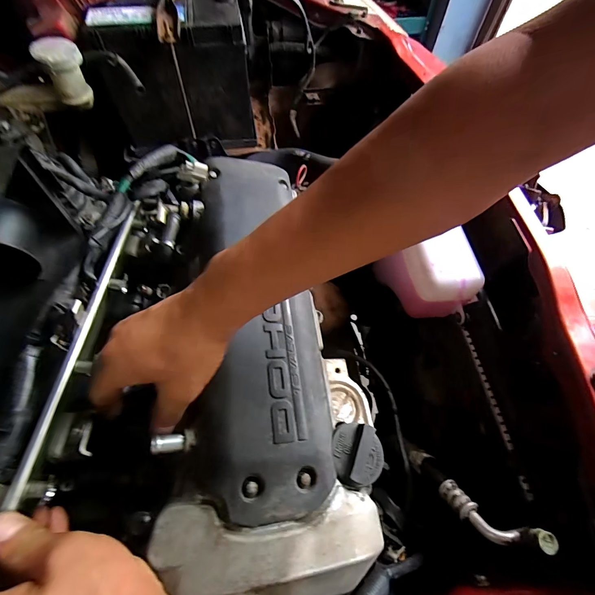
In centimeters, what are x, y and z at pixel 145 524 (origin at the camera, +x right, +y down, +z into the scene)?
(-12.4, 18.4, 26.2)

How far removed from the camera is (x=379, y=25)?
23.45 inches

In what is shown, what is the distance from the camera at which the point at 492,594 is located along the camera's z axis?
296 mm

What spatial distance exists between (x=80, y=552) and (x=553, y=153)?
36.6cm

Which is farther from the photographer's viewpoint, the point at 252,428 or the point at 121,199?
the point at 121,199

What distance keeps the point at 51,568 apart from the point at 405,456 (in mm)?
367

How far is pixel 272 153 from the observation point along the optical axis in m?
0.610

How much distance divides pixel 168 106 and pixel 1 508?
586 mm

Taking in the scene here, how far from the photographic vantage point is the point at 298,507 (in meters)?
0.255

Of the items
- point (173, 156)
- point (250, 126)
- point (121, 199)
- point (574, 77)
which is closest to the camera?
point (574, 77)

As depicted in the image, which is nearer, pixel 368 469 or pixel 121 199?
pixel 368 469

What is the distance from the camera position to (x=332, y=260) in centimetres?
21.9

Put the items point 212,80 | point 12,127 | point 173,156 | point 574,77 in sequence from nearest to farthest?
point 574,77, point 173,156, point 12,127, point 212,80

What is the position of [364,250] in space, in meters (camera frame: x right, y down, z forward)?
(0.046, -0.032, 0.222)

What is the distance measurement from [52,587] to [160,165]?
1.298 feet

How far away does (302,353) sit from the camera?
31.1 cm

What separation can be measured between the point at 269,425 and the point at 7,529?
17.5cm

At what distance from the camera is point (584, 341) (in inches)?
12.79

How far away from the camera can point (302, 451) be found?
0.267 metres

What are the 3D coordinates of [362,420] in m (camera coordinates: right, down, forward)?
(0.080, 0.152, 0.399)

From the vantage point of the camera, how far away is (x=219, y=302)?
213 millimetres

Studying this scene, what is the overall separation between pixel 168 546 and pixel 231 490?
2.07 inches

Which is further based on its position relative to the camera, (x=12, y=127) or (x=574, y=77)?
(x=12, y=127)
